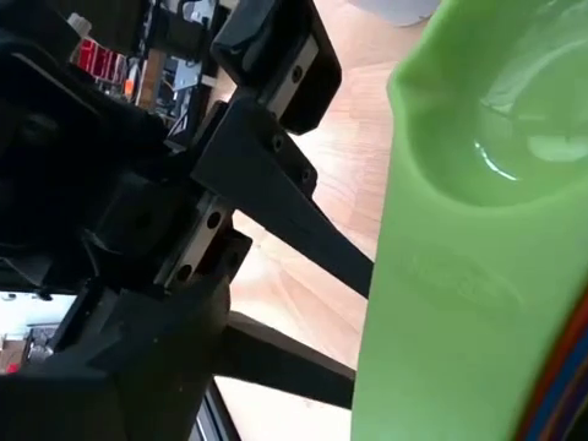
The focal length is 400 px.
What distance separates the point at [386, 125] from the camera? Answer: approximately 20.5cm
Say whether the point at [308, 21] sits closer to the lens than the point at [346, 321] does. Answer yes or no. Answer: yes
What's the distance from my viewpoint to the point at [360, 282]? Answer: approximately 9.7cm
What depth would a depth sensor at the camera report for the point at [273, 76]? Answer: approximately 14.6cm
How much is the distance from the point at [346, 321] to the point at [337, 207]? Answer: approximately 6.6cm
Need the closer of the point at [222, 266] and the point at [337, 207] to the camera. Answer: the point at [222, 266]
Between the point at [308, 21] and the point at [360, 282], what's the distance? Answer: approximately 9.7cm
